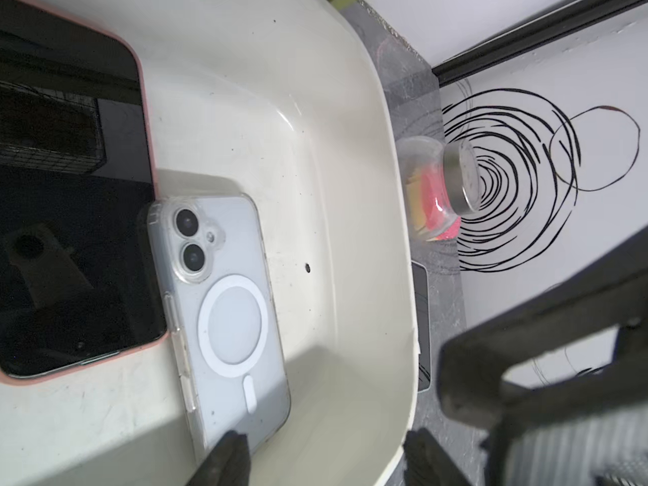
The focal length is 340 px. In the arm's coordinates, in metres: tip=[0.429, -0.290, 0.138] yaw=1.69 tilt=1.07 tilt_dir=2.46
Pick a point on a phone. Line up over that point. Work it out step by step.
Phone: pixel (205, 231)
Where the gripper would land: (132, 391)
Error right in the picture ≈ 0.026 m
Error up in the picture ≈ 0.079 m
Picture right, in the arm's axes = (cos(yaw), sin(yaw)) = (cos(1.69), sin(1.69)) = (-0.119, 0.993)
Picture up, in the arm's axes = (-sin(yaw), cos(yaw)) = (-0.993, -0.119)
Move = error right × picture right + error up × picture up = 0.026 × (-0.119, 0.993) + 0.079 × (-0.993, -0.119) = (-0.082, 0.016) m
Goal = tip + move = (0.429, -0.290) + (-0.082, 0.016) = (0.347, -0.274) m
Distance to move = √((-0.082)² + 0.016²) = 0.084 m
Already lined up (within 0.02 m)? 0.084 ≥ 0.02, so no
